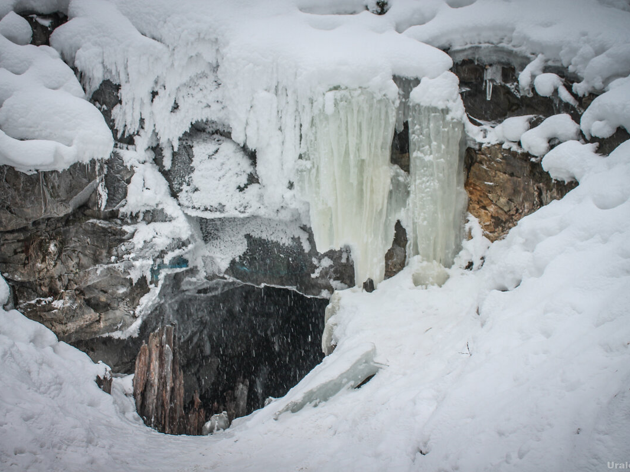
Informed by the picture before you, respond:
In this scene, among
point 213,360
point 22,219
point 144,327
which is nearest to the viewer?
point 22,219

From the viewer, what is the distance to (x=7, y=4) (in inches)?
236

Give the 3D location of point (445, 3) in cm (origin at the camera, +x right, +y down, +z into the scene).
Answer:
(198, -352, 610)

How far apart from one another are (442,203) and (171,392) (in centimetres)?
588

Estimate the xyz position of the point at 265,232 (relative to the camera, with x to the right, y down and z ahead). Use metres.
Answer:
(-0.97, -0.06, 7.86)

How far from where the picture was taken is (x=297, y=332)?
1137 cm

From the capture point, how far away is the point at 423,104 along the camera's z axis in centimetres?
583

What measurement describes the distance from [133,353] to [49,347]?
10.8 feet

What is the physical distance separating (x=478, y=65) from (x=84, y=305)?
7.43 metres

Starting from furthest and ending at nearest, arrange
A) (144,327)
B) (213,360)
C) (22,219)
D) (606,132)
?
(213,360), (144,327), (22,219), (606,132)

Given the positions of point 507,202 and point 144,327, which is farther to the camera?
point 144,327

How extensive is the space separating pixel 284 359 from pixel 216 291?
3691mm

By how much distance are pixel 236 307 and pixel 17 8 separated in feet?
23.2

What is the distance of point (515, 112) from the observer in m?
6.07

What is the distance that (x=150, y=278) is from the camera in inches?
279

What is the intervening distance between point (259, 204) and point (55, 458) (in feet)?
15.6

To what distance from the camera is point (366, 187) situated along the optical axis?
6.14 meters

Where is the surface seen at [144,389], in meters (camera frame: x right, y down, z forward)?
(-2.86, 2.59, 6.77)

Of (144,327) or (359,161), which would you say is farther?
(144,327)

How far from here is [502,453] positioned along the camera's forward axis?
2256 mm

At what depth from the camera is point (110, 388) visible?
202 inches

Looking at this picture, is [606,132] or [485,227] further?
[485,227]

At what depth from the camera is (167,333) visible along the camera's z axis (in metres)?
8.02
